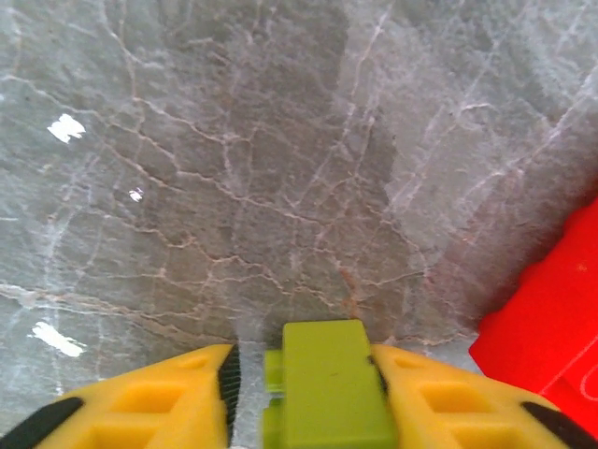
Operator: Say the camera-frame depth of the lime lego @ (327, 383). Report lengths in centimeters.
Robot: about 7.3 cm
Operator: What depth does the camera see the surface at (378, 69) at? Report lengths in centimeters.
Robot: about 6.8 cm
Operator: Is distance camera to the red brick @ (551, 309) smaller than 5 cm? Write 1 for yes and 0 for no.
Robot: 0
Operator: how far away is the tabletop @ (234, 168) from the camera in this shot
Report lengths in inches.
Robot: about 2.9 in
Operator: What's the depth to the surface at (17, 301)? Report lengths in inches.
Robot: about 3.2 in
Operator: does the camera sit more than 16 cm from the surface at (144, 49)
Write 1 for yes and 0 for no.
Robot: 0
